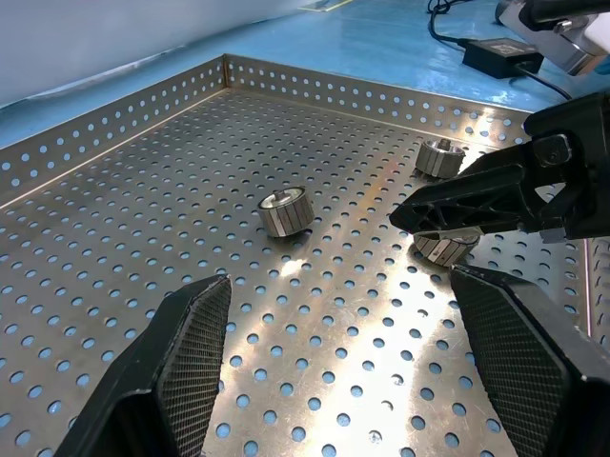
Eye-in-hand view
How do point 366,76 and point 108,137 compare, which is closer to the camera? point 108,137
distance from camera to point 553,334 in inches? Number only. 2.6
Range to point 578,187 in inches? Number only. 6.1
